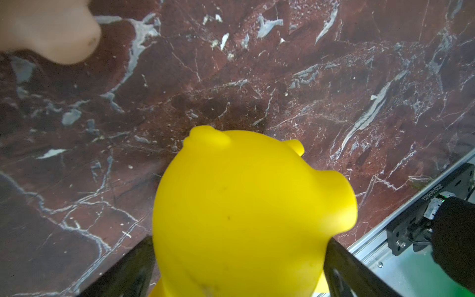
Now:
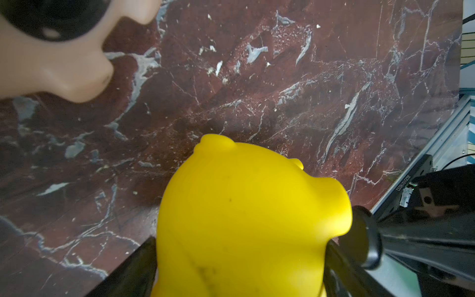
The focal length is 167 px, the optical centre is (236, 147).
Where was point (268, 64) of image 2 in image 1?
[282, 40]
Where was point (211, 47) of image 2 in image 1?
[216, 16]
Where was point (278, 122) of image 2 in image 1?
[288, 108]
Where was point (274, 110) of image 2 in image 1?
[285, 94]
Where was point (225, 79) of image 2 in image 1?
[230, 55]
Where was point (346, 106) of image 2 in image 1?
[372, 97]
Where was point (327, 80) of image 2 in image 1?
[353, 64]
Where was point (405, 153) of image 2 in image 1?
[440, 159]
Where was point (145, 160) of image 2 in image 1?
[141, 134]
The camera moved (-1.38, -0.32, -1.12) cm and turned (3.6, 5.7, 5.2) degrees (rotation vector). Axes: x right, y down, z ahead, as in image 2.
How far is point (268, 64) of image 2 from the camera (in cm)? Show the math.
In image 1: (282, 40)
Lens distortion: small, but non-square pixels can throw off triangulation
Depth ~ 16.2 cm
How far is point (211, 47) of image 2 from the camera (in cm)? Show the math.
In image 1: (216, 16)
Lens distortion: small, but non-square pixels can throw off triangulation
Depth ~ 13.7 cm
